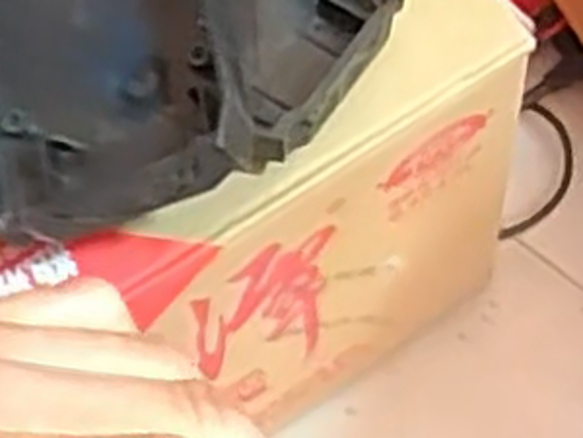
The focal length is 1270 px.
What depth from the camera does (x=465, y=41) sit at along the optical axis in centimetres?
56.1

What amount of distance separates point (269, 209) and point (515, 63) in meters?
0.14

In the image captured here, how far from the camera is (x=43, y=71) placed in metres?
0.51

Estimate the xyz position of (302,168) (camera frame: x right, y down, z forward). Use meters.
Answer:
(0.005, -0.022, 0.543)

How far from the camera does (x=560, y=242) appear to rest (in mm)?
852

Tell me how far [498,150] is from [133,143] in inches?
9.77

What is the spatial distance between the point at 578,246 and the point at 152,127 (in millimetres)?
452

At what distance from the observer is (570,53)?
888mm

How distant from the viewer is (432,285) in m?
0.76

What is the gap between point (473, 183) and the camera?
673 mm

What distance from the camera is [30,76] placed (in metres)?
0.51

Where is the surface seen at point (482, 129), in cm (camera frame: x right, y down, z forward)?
(9.3, -4.3, 61.5)

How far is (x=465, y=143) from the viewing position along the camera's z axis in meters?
0.61

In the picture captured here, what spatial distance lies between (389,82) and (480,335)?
0.970 feet

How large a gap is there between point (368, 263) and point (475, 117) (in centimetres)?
10.6

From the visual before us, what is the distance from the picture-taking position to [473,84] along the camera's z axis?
565 millimetres

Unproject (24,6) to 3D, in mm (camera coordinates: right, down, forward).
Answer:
(-108, -86, 518)
